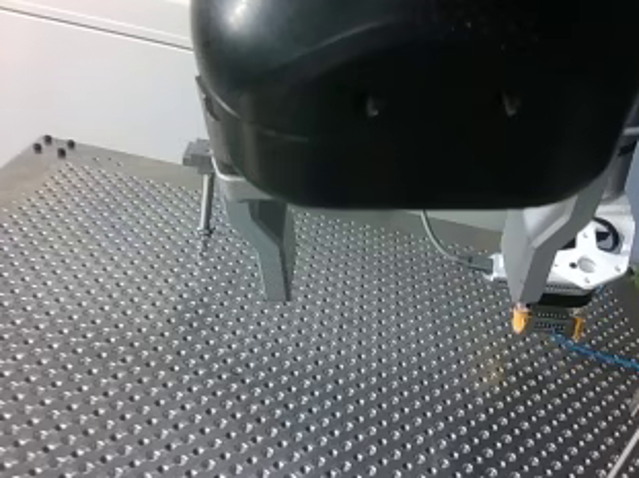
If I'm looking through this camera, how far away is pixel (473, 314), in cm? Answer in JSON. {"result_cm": 68.4}
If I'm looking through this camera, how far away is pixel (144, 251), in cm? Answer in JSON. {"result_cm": 67.1}
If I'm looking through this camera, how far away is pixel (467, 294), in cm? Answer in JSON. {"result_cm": 71.7}
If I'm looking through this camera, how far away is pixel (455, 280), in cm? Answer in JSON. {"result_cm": 73.9}
